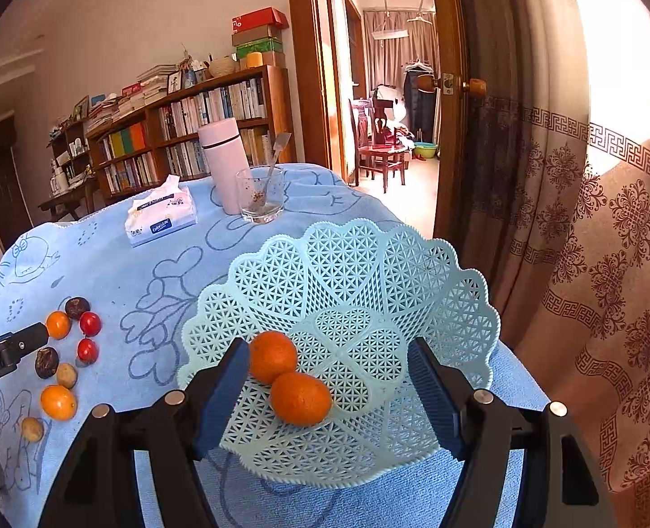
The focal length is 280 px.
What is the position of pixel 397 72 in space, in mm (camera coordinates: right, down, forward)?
(1259, -3358, 3874)

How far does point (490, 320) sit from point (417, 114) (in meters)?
4.579

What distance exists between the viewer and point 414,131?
152.96 inches

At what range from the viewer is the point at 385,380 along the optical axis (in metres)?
0.181

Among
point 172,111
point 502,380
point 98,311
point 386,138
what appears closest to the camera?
point 502,380

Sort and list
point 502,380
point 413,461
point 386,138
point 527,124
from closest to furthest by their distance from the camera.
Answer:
point 413,461 < point 502,380 < point 527,124 < point 386,138

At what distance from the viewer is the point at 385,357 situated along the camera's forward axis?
0.639 ft

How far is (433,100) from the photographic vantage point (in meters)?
3.595

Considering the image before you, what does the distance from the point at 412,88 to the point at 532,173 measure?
13.329 feet

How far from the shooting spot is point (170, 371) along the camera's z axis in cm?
20.1

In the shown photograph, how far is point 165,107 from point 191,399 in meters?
1.738

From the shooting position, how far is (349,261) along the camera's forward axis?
0.252 m

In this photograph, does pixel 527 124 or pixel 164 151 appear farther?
pixel 164 151

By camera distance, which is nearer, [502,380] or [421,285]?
[502,380]

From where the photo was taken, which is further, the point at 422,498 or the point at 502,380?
the point at 502,380

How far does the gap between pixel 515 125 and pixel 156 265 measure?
103.9 cm

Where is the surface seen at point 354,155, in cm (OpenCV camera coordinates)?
(30.8, -112.8, 270.4)

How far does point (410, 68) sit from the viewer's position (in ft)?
11.363

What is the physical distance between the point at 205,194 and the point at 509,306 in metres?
0.942

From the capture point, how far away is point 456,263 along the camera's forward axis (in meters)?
0.189

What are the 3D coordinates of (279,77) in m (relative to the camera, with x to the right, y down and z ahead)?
(-0.215, -0.883, 1.083)

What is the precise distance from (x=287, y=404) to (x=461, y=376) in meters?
0.104

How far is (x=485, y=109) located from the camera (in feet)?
2.367
